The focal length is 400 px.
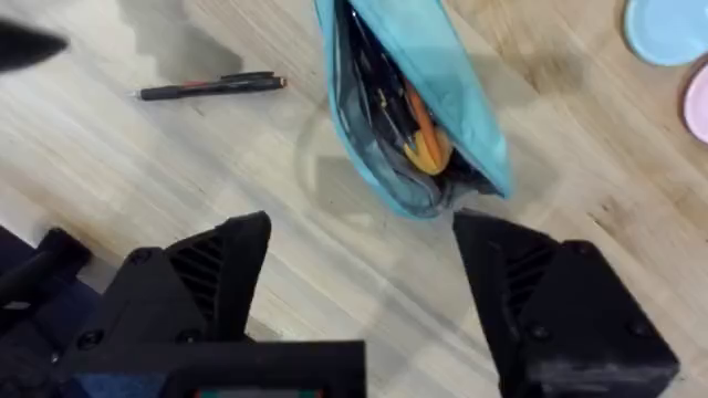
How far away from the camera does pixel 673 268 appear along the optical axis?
0.39 meters

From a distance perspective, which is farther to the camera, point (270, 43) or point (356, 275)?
point (356, 275)

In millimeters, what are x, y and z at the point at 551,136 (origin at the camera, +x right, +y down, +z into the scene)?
(171, -50, 358)

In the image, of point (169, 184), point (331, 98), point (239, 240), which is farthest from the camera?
point (169, 184)

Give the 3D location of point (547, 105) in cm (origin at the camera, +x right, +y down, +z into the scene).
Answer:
(16.3, -7.6, 35.0)

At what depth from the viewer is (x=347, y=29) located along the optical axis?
0.28m

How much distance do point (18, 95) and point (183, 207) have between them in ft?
0.59

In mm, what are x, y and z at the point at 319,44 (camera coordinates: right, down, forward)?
(-34, -128, 347)

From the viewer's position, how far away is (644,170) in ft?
1.19

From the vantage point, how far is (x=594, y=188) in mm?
371

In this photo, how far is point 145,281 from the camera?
13.0 cm

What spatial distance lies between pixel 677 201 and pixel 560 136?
0.13 meters

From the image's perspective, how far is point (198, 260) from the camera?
15.0 centimetres

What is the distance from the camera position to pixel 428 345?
0.44m

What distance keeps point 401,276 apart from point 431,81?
0.21 meters

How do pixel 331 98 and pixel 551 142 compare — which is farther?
pixel 551 142

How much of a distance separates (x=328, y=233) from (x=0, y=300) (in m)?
0.29

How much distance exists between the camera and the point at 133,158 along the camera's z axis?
390 mm

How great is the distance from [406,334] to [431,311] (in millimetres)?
39

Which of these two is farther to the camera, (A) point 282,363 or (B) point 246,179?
(B) point 246,179

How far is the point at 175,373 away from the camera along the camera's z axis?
95 mm

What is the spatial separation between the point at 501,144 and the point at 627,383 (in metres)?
0.22

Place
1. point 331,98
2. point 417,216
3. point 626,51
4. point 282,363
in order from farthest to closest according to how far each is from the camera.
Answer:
point 626,51 → point 417,216 → point 331,98 → point 282,363
